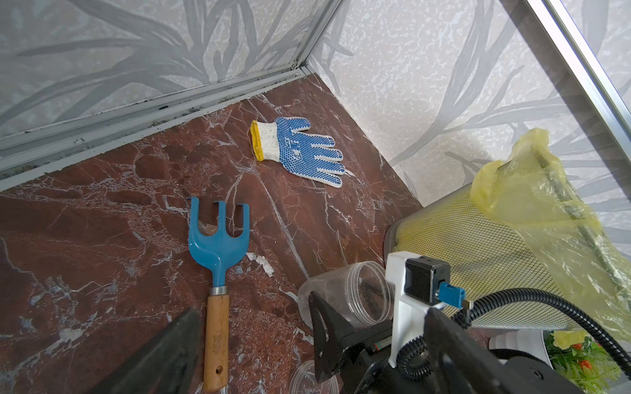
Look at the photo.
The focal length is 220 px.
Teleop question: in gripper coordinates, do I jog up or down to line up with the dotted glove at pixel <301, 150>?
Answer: down
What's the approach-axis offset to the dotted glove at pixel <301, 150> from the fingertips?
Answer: 36.7 cm
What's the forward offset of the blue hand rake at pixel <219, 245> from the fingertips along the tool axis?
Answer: 14.6 cm
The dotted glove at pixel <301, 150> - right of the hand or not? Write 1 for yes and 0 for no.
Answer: 0
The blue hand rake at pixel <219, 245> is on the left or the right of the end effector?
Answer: left
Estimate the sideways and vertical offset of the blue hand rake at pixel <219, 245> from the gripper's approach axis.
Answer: left by 11.2 cm / down by 7.8 cm
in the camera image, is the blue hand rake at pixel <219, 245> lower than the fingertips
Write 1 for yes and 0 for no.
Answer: 0
